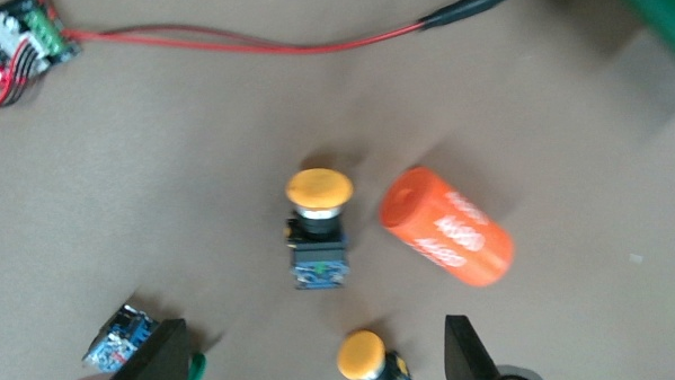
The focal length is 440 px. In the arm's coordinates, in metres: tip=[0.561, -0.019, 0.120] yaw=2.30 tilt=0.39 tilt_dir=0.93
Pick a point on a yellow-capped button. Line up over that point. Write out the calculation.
Yellow-capped button: at (316, 187)
Going straight down, the gripper lands at: (312, 182)
Gap right in the picture ≈ 0.002 m
Gap up in the picture ≈ -0.003 m
Picture right, in the arm's axes = (cos(yaw), sin(yaw)) = (cos(2.30), sin(2.30)) = (-0.666, 0.746)
Picture up, in the arm's axes = (-sin(yaw), cos(yaw)) = (-0.746, -0.666)
Move = gap right × picture right + gap up × picture up = 0.002 × (-0.666, 0.746) + (-0.003) × (-0.746, -0.666) = (0.001, 0.003) m
New position = tip + move = (0.561, -0.019) + (0.001, 0.003) = (0.562, -0.016) m
Distance to move = √(0.001² + 0.003²) = 0.003 m
Lined up before moving (within 0.02 m)? 0.003 < 0.02, so yes
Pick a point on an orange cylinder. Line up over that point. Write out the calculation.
Orange cylinder: at (424, 210)
Going straight down, the gripper lands at: (312, 182)
Gap right in the picture ≈ 0.064 m
Gap up in the picture ≈ -0.013 m
Picture right, in the arm's axes = (cos(yaw), sin(yaw)) = (cos(2.30), sin(2.30)) = (-0.666, 0.746)
Picture up, in the arm's axes = (-sin(yaw), cos(yaw)) = (-0.746, -0.666)
Move = gap right × picture right + gap up × picture up = 0.064 × (-0.666, 0.746) + (-0.013) × (-0.746, -0.666) = (-0.033, 0.056) m
New position = tip + move = (0.561, -0.019) + (-0.033, 0.056) = (0.528, 0.037) m
Distance to move = √((-0.033)² + 0.056²) = 0.065 m
Lined up before moving (within 0.02 m)? 0.065 ≥ 0.02, so no
